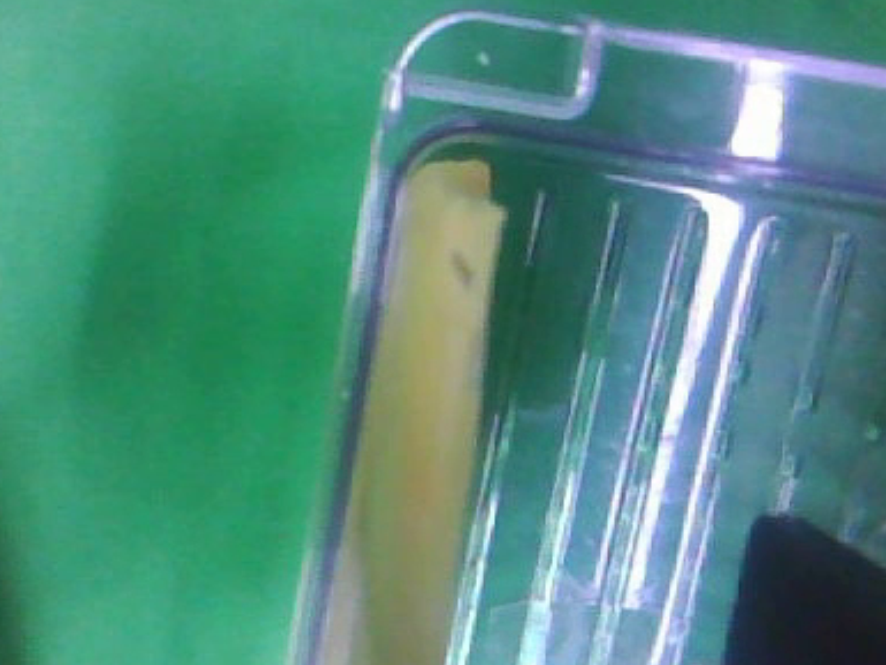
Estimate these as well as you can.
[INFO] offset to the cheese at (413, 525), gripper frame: Right 0.8 cm / up 1.7 cm / back 1.3 cm
